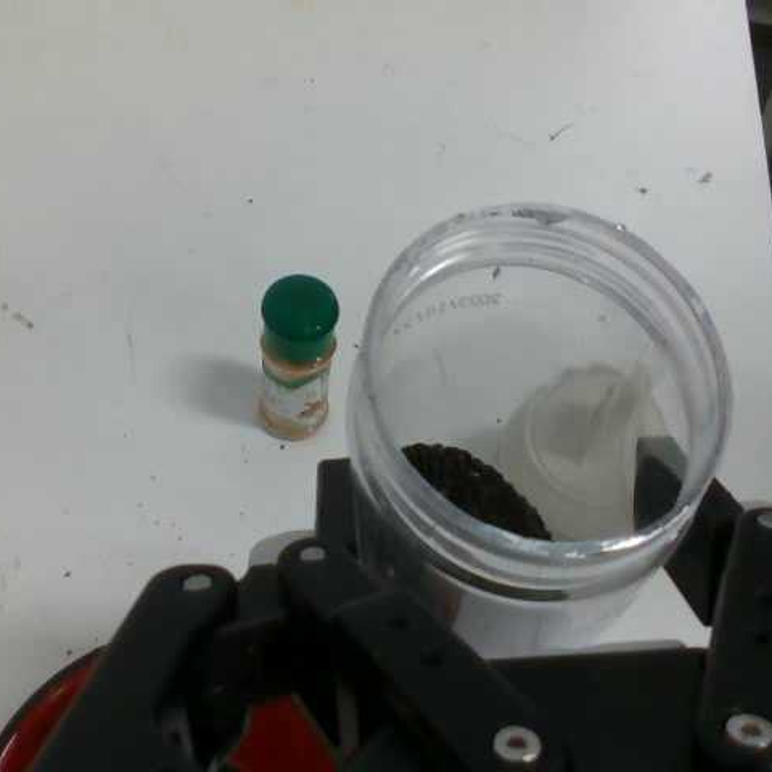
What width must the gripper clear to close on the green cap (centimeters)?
3.3

